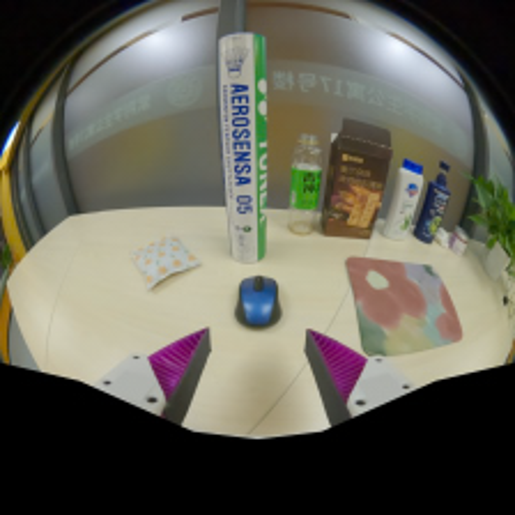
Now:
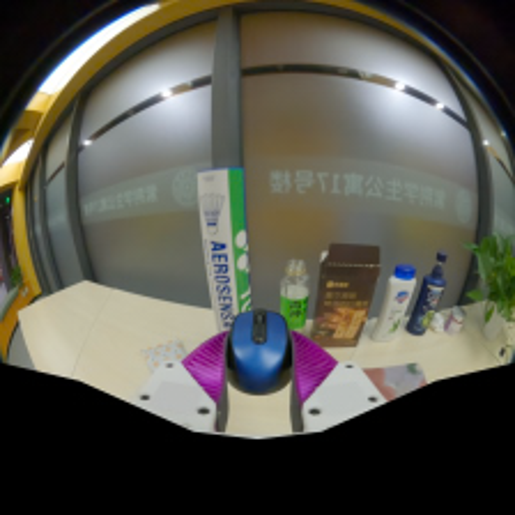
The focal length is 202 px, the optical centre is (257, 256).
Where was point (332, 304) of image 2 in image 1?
[347, 181]
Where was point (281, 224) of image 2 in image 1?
[284, 117]
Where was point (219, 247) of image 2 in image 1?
[241, 88]
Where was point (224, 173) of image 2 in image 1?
[248, 35]
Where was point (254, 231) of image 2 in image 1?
hidden
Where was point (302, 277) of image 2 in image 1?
[315, 148]
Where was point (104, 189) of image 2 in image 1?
[92, 116]
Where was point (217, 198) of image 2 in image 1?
[241, 50]
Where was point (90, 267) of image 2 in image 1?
[75, 203]
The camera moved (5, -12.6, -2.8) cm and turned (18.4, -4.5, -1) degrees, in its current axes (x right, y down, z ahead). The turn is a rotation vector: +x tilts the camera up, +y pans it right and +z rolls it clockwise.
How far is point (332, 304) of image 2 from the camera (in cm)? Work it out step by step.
Match in image 1: (347, 181)
Lens distortion: too large to triangulate
Depth ≈ 38.3 cm
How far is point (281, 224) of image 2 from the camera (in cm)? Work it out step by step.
Match in image 1: (284, 117)
Lens distortion: too large to triangulate
Depth ≈ 57.2 cm
